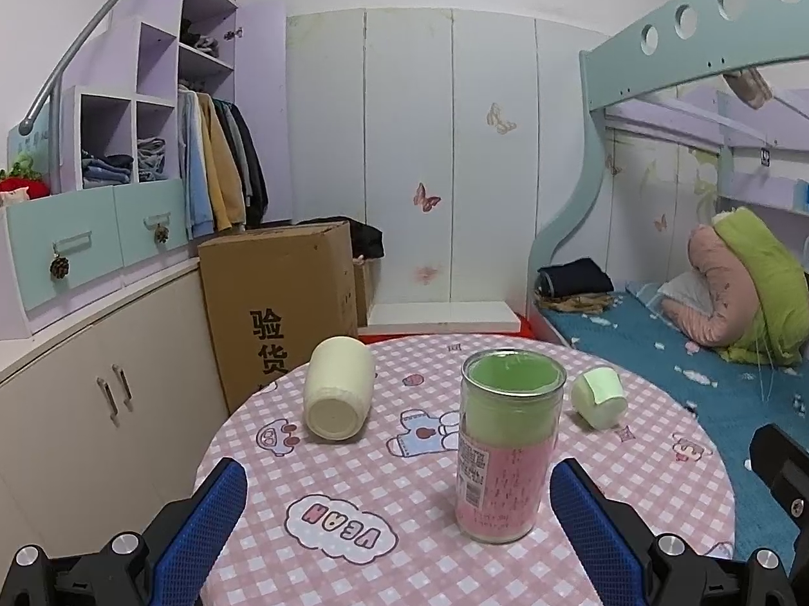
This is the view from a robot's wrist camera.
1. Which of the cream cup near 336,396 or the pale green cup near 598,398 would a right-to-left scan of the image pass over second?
the cream cup
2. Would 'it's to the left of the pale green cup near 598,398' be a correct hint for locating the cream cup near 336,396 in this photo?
yes
